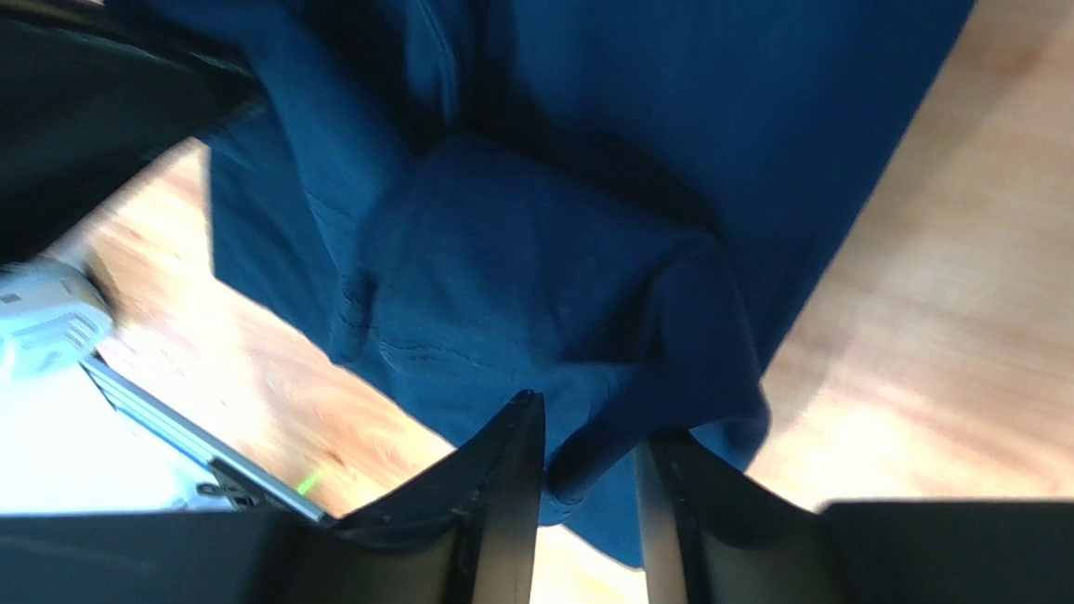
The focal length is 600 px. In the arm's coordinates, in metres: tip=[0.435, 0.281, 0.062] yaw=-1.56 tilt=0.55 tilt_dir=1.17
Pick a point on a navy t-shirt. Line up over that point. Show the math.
Navy t-shirt: pixel (558, 252)
Where the gripper would land: (656, 312)
Offset right in the picture ≈ -0.011 m
Offset up in the picture ≈ 0.036 m
Picture right, in the arm's axes = (cos(yaw), sin(yaw)) = (cos(-1.56), sin(-1.56)) = (0.011, -1.000)
Picture up, in the arm's axes = (-sin(yaw), cos(yaw)) = (1.000, 0.011)
Move = offset right × picture right + offset up × picture up = -0.011 × (0.011, -1.000) + 0.036 × (1.000, 0.011) = (0.036, 0.011) m
Target = tip + move = (0.435, 0.281) + (0.036, 0.011) = (0.471, 0.292) m
Length of the move = √(0.036² + 0.011²) = 0.038 m
Already lined up (within 0.02 m)? 0.038 ≥ 0.02, so no
